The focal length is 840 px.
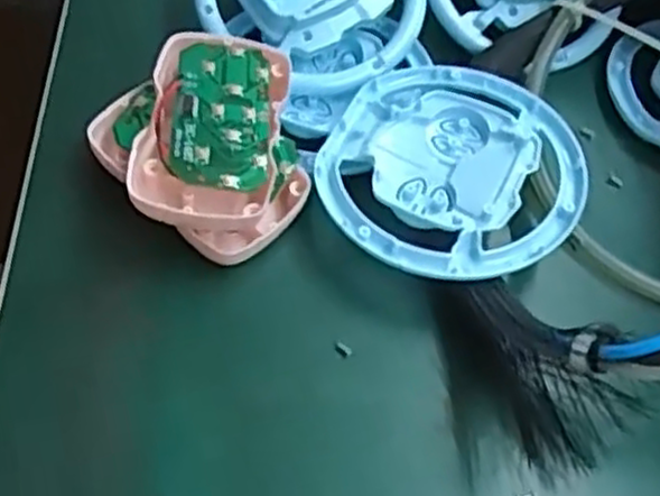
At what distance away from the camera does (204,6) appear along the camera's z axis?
374 millimetres

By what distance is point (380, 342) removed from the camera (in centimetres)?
32.1

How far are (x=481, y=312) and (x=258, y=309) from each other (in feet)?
0.273

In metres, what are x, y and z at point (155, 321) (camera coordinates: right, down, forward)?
(-0.069, 0.028, 0.319)

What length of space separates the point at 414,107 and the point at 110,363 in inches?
6.49

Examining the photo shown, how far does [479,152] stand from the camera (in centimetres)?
35.2

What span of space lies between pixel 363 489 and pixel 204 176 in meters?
0.124

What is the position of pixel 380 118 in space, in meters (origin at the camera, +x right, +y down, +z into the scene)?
(0.020, -0.056, 0.362)

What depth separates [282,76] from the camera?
0.348 meters

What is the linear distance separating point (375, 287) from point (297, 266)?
1.27 inches

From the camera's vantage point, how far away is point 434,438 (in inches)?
12.12

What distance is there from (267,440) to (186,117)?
0.125 metres

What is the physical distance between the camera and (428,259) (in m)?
0.323

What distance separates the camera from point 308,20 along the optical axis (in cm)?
36.8

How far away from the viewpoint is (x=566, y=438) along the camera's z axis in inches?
11.92

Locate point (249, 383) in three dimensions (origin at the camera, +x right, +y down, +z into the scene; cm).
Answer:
(-3.1, 4.9, 30.8)

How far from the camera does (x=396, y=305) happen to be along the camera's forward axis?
32.6 centimetres
